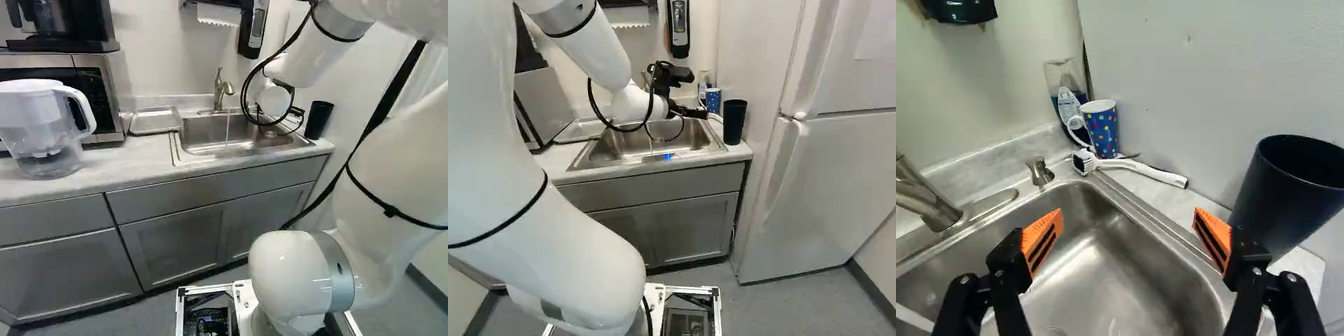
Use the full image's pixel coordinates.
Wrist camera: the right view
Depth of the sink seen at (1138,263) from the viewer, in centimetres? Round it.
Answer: 40 centimetres
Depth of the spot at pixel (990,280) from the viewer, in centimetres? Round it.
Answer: 10 centimetres
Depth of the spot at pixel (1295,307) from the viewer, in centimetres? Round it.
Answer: 8 centimetres
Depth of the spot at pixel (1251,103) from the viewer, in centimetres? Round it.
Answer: 21 centimetres
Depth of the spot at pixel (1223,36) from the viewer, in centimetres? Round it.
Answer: 20 centimetres
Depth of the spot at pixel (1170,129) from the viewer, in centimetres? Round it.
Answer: 33 centimetres
